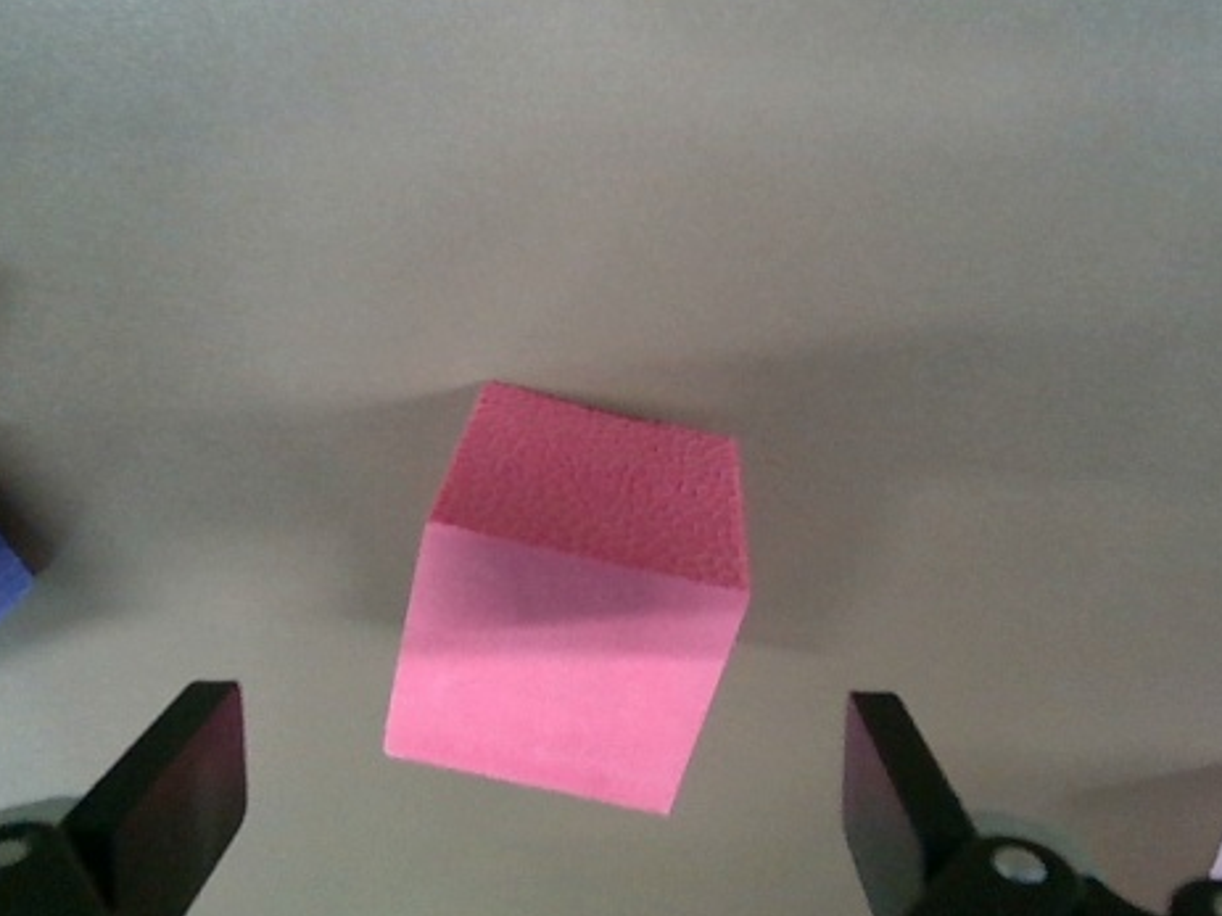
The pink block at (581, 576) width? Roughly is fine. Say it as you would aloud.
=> Six centimetres
